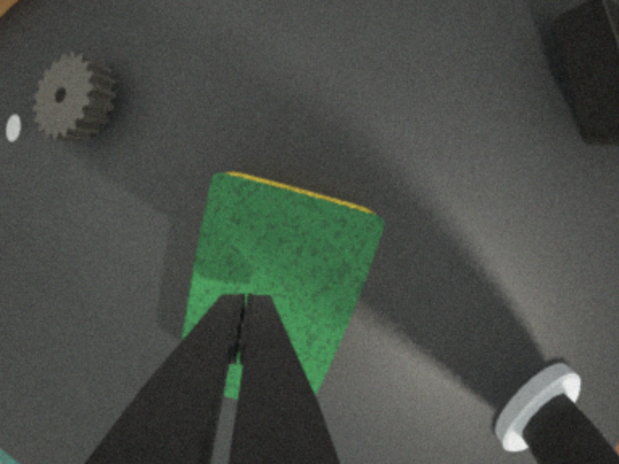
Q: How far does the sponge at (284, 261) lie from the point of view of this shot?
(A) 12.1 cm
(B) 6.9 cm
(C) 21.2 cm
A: A
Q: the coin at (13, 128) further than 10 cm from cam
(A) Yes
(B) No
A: A
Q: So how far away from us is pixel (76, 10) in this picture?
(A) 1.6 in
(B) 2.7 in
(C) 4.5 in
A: C
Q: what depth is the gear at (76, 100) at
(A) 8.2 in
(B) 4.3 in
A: B
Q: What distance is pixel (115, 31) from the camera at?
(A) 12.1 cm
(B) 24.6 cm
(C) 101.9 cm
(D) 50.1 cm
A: A
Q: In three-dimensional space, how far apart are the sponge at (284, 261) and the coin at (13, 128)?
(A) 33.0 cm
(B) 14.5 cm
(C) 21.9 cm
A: C
